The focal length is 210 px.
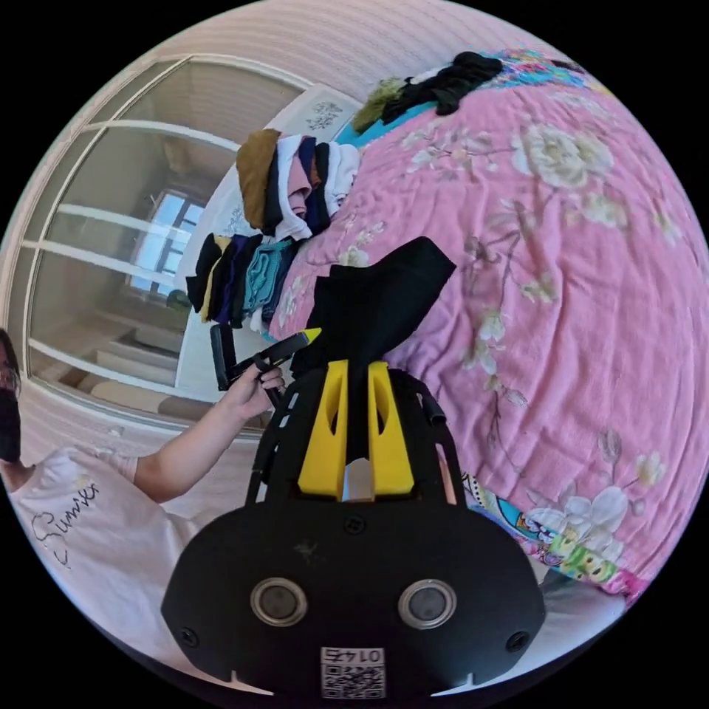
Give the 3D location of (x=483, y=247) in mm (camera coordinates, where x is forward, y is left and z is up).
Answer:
(193, -153, 132)

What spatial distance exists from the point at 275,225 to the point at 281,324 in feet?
1.039

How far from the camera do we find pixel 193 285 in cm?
66.9

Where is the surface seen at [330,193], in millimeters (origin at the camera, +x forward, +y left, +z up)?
(498, 66, 495)

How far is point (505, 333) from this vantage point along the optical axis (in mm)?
165

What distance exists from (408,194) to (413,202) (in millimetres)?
36

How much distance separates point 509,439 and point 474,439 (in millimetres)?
35

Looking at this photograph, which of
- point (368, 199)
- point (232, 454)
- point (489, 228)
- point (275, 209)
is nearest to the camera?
point (489, 228)

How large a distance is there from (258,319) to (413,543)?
0.795m

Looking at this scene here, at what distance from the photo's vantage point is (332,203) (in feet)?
1.695

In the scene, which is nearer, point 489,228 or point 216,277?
point 489,228

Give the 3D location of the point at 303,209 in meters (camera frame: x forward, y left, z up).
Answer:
(0.480, 0.138, 0.421)

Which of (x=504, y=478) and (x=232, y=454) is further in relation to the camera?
(x=232, y=454)

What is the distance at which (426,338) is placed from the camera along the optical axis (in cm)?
22.8

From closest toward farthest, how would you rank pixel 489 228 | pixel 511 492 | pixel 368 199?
pixel 511 492, pixel 489 228, pixel 368 199

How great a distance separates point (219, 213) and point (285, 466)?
1.396m

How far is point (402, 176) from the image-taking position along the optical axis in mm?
337

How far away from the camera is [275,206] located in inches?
18.63

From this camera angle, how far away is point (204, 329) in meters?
1.135

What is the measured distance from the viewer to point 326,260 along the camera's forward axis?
473mm

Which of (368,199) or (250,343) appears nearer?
(368,199)

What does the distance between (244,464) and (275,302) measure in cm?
131.0

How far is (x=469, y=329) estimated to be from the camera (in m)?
0.196
